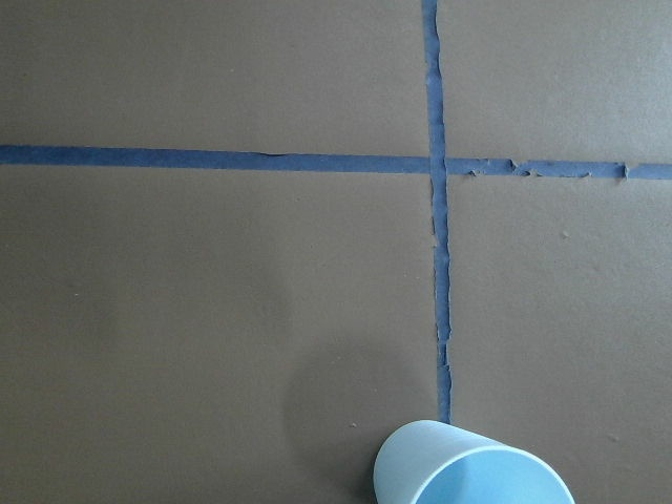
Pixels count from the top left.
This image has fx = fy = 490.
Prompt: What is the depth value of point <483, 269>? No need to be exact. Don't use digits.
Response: Twenty-nine centimetres.

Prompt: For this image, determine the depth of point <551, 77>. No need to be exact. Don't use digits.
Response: Thirty centimetres.

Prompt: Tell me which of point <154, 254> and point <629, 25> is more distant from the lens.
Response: Point <629, 25>.

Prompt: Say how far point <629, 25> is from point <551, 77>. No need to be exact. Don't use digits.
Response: Seven centimetres.

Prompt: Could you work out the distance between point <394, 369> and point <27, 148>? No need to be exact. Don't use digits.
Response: Twenty-three centimetres.

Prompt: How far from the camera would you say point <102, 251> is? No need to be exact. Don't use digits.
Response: Twenty-five centimetres.

